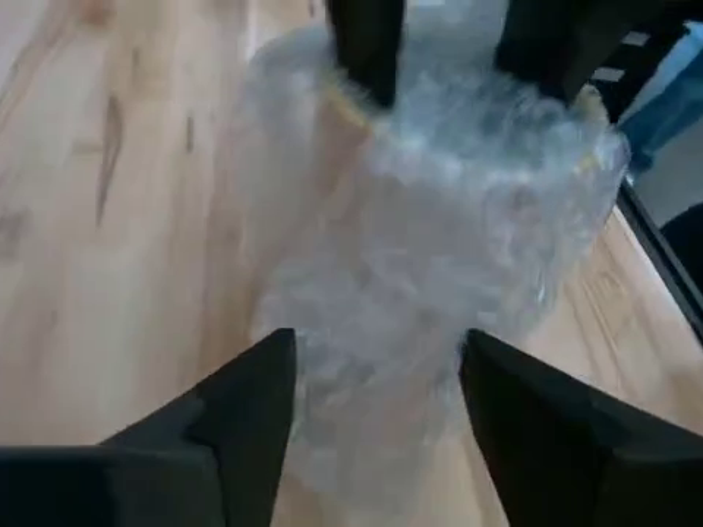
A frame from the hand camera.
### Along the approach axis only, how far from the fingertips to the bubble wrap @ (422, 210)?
approx. 6mm

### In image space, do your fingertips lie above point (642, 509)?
yes

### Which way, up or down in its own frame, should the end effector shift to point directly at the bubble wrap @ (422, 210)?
up

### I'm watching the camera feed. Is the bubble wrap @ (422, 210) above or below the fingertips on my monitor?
above

